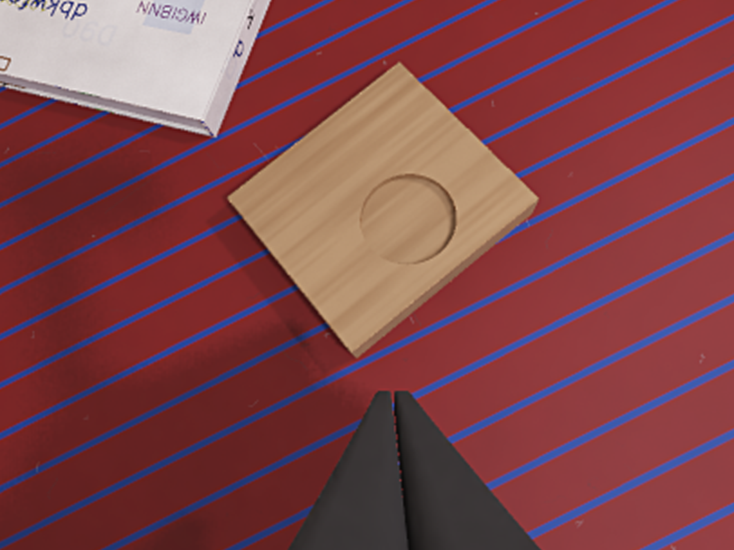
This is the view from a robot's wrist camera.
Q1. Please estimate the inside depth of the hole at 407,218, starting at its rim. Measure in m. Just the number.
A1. 0.004

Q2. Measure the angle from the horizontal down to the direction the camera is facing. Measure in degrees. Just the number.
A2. 74

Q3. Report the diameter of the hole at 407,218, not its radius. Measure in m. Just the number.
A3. 0.039

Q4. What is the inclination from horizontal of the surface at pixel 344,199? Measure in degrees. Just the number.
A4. 0

